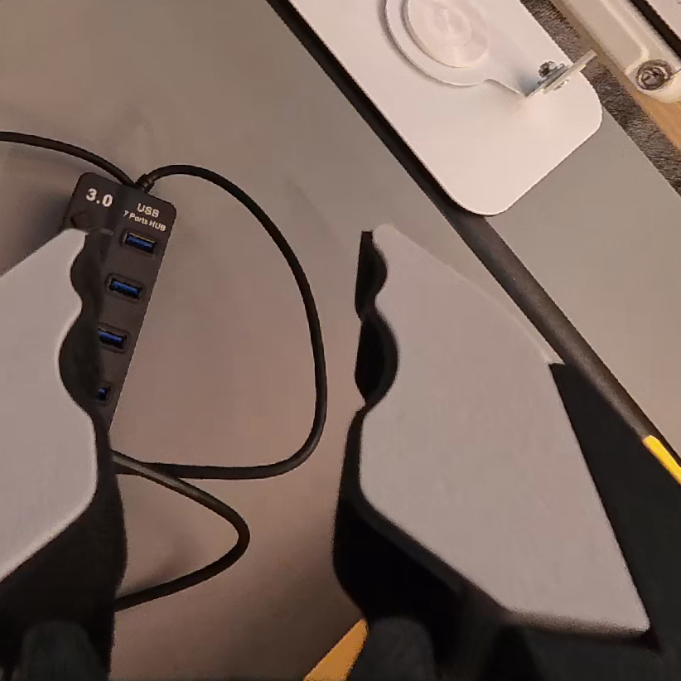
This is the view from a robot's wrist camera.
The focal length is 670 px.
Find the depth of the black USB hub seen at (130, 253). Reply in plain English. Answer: It's about 274 mm away.
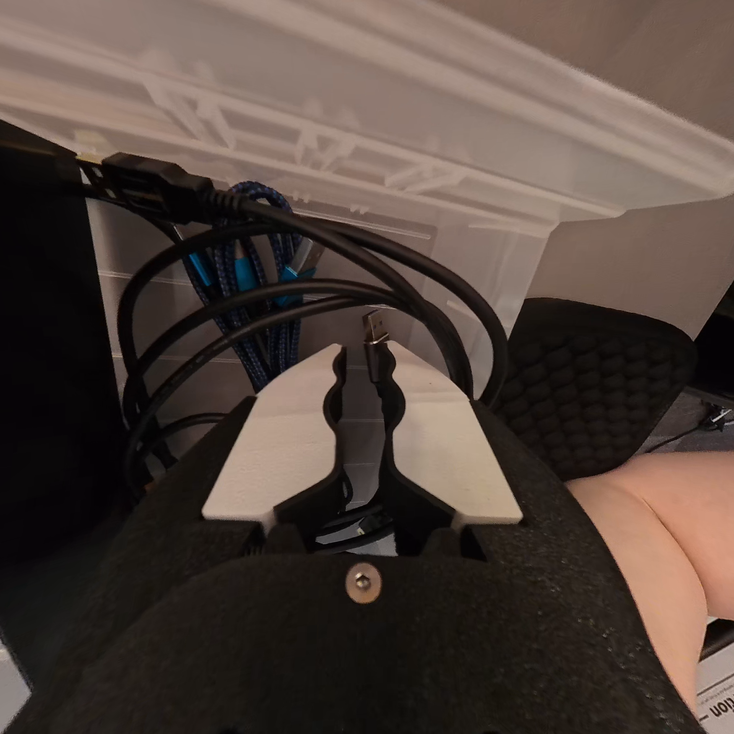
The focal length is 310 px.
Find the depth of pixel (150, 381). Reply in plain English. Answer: It's about 141 mm away.
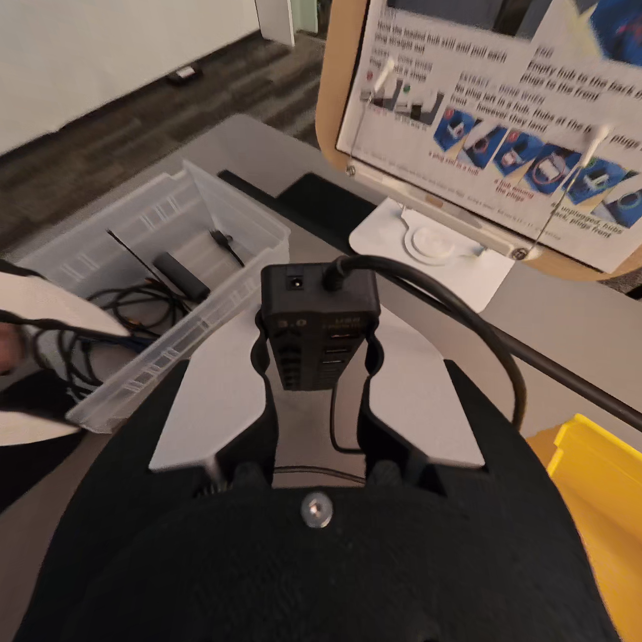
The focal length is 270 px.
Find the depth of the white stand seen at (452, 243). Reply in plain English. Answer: It's about 412 mm away.
